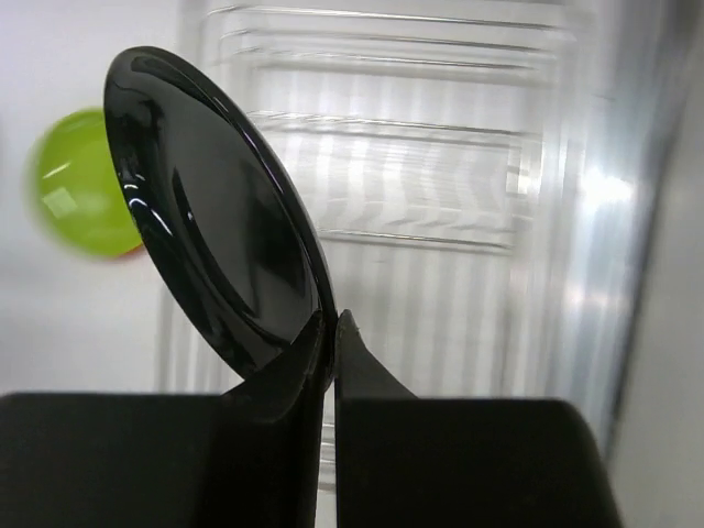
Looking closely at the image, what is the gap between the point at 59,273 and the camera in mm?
470

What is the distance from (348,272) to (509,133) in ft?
0.698

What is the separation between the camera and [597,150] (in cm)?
42.4

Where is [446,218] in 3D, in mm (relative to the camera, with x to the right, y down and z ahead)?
(94, -53, 435)

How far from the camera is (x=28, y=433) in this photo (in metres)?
0.032

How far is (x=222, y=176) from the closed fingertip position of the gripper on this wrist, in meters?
0.076

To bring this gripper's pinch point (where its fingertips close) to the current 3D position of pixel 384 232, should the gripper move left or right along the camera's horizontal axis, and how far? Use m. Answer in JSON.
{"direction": "right", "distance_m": 0.039}

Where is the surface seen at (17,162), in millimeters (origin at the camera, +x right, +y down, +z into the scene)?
(-369, -119, 468)

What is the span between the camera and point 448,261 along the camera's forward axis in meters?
0.436

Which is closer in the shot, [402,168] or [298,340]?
[298,340]

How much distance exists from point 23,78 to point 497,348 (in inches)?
22.92

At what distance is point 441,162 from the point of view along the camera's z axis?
17.04 inches

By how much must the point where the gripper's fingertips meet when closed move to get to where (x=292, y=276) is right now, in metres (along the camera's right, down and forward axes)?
(-0.018, -0.014, 0.028)

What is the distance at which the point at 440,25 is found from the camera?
16.78 inches

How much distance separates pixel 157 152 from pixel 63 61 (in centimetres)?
39.5

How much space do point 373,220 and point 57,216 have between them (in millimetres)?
336

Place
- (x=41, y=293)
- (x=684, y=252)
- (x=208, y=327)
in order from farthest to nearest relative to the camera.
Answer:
(x=41, y=293) → (x=684, y=252) → (x=208, y=327)

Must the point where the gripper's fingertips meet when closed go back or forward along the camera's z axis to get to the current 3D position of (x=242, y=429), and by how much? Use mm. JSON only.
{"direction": "back", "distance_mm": 109}

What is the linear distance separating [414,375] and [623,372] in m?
0.236

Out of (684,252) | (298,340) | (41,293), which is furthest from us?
(41,293)

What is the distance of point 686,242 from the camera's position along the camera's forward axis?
0.416m

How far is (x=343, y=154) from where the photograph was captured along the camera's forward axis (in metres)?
0.440

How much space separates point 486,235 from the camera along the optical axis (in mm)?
432

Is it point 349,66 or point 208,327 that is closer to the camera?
point 208,327

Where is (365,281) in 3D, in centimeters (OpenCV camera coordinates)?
(1.4, 1.1, 44.3)

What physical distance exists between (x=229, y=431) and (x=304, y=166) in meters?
0.426

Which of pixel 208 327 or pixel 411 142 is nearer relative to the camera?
pixel 208 327
